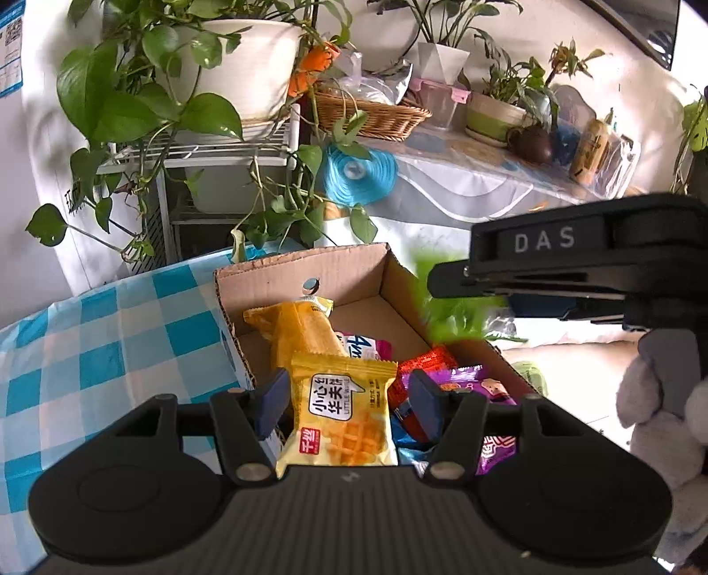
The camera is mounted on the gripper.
Find the blue checked tabletop and give the pixel. [111, 354]
